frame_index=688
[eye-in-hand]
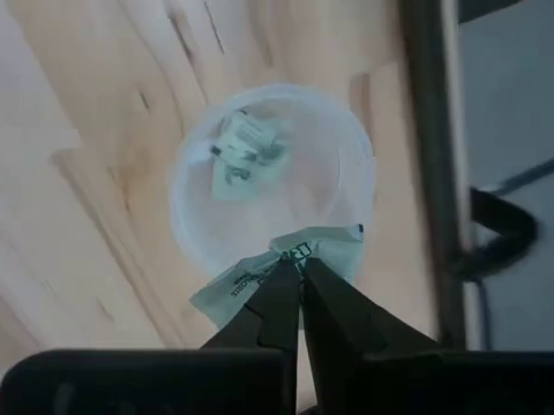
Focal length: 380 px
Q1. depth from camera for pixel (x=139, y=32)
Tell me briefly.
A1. Roughly 20.8 cm.

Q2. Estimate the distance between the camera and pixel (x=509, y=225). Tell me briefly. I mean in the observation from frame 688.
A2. 34.7 cm, roughly.

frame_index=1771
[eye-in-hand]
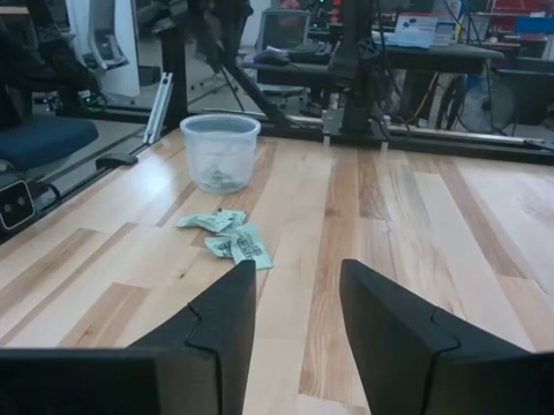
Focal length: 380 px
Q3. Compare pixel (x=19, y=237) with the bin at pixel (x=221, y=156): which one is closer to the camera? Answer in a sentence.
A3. Pixel (x=19, y=237) sits closer.

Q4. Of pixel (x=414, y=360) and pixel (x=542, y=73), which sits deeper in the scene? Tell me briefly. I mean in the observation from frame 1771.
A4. pixel (x=542, y=73)

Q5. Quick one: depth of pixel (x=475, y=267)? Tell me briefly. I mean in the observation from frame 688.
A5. Roughly 32.5 cm.

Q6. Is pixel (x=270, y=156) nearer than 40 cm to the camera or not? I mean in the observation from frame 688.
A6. yes

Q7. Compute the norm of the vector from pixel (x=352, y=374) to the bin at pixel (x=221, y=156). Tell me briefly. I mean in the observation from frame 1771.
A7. About 30.2 cm apart.

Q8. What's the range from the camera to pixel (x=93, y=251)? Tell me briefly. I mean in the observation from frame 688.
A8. Around 24.3 cm.

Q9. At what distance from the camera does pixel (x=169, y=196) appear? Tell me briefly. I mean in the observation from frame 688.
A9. 24.6 cm from the camera.

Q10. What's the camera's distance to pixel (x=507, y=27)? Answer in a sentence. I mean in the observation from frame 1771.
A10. I'd say 343.2 cm.

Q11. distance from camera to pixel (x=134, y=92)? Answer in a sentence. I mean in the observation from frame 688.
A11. The depth is 21.8 cm.

